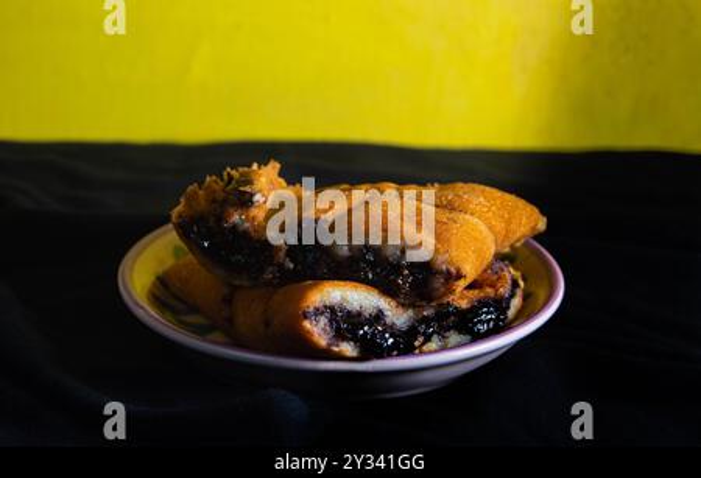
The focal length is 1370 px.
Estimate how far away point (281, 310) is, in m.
0.51
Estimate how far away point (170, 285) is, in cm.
57.3
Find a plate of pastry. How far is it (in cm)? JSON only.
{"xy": [343, 285], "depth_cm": 51.1}
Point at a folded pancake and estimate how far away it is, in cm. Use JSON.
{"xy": [380, 265], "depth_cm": 51.9}
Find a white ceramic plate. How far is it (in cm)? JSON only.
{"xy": [331, 369], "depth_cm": 49.6}
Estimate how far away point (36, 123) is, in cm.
68.2
